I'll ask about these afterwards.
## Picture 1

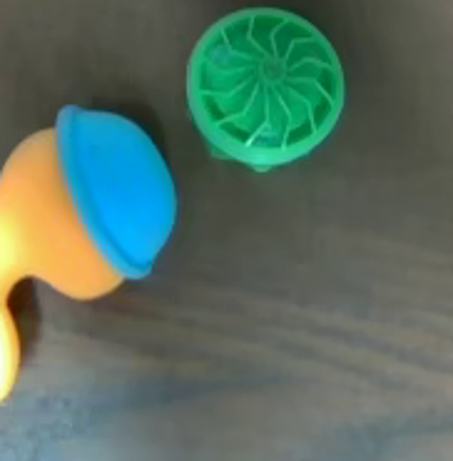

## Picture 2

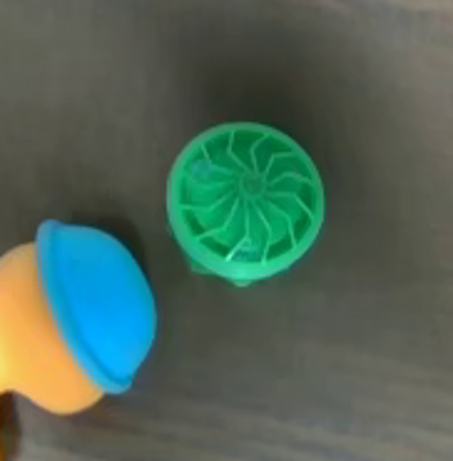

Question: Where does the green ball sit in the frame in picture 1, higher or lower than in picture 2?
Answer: higher

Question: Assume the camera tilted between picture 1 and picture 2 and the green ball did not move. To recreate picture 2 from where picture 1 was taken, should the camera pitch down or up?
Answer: up

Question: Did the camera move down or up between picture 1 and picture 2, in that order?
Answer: up

